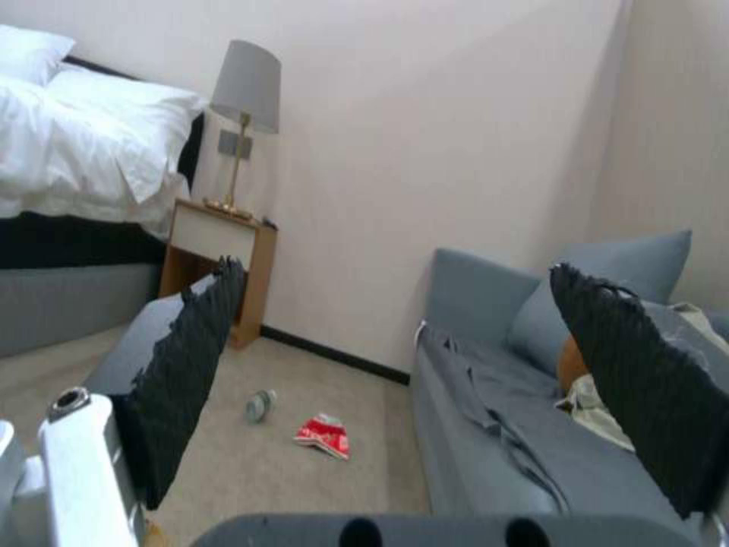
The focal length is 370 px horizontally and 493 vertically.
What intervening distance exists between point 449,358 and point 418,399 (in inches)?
13.15

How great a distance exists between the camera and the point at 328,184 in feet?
6.574

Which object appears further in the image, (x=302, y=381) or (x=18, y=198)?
(x=302, y=381)

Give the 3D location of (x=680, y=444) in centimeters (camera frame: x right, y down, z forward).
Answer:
(6.9, 2.8, 8.0)

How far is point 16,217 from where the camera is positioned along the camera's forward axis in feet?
3.379

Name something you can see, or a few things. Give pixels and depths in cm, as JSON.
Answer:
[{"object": "packet", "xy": [322, 437], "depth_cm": 113.3}, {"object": "bottle", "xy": [261, 405], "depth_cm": 115.8}]

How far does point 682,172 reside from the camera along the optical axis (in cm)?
140.1

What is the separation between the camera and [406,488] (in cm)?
108.2

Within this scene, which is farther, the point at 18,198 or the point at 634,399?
the point at 18,198

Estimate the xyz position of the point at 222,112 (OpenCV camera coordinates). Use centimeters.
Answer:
(-68.4, -58.2, 177.6)

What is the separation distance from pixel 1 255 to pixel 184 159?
102.5 centimetres

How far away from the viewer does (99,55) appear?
6.613 ft

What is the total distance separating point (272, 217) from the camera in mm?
2019

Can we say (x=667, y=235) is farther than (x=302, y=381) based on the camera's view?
No

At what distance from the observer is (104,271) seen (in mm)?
1382

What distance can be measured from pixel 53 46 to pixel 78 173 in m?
1.229

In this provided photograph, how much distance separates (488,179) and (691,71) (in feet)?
2.746

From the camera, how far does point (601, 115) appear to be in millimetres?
1942
